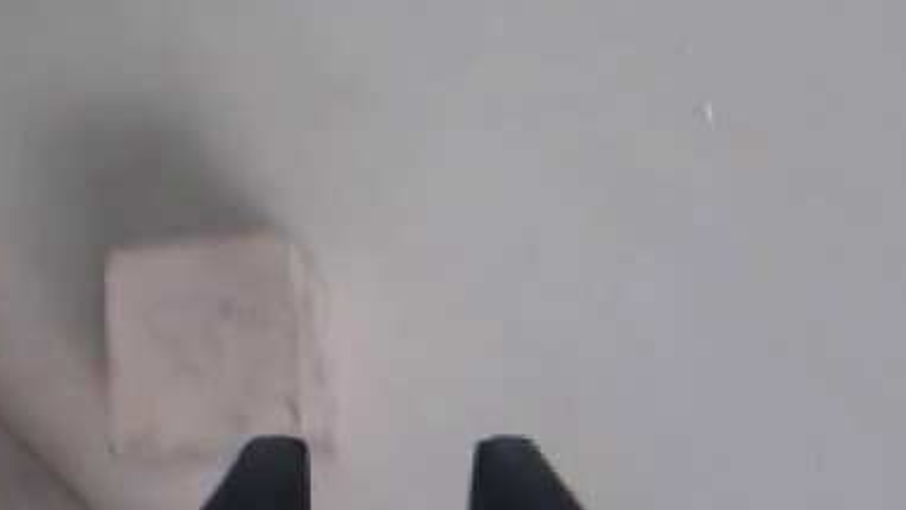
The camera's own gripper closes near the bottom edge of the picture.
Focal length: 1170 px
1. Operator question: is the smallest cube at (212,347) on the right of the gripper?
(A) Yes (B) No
B
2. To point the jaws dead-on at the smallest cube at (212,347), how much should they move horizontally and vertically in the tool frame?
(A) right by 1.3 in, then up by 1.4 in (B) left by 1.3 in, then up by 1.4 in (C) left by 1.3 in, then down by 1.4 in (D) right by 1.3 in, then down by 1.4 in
C
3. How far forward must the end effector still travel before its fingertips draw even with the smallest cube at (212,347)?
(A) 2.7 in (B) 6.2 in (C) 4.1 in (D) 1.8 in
C
